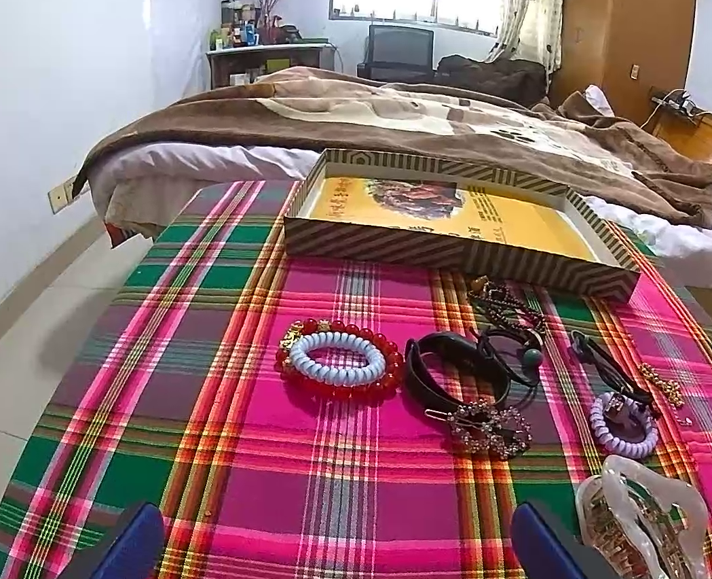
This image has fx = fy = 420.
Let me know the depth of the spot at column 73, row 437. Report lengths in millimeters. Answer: 187
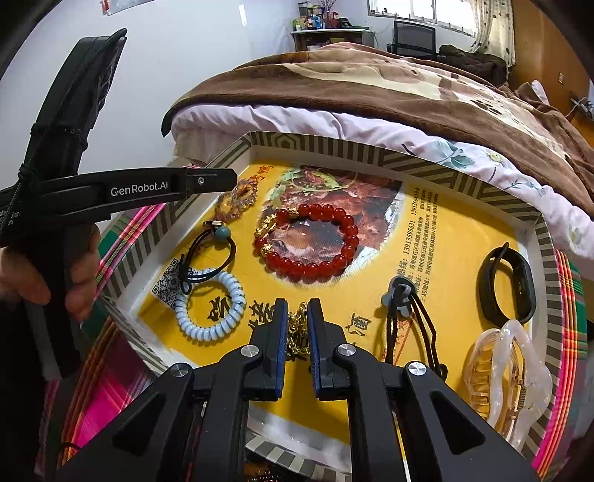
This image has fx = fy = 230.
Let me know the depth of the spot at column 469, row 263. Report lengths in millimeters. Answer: 140
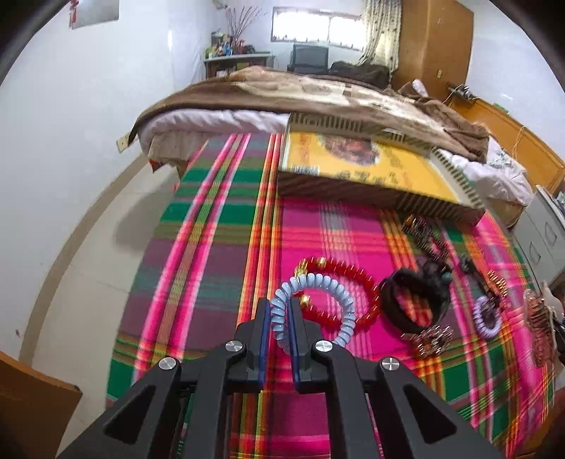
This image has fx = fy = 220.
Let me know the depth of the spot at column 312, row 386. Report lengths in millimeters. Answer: 63
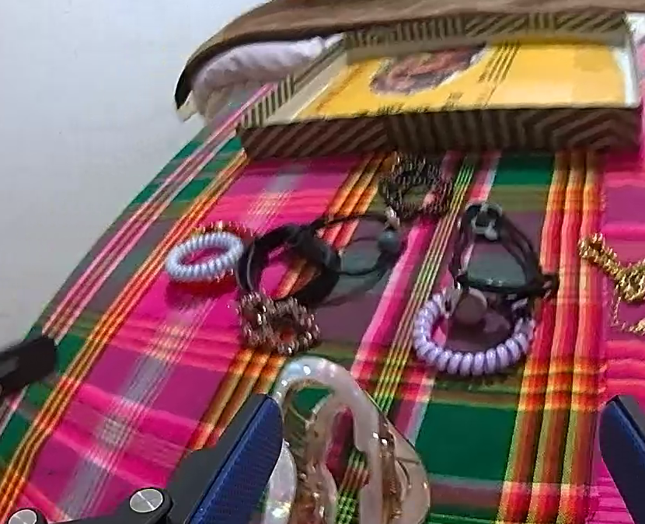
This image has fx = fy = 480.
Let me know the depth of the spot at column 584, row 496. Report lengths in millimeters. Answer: 130
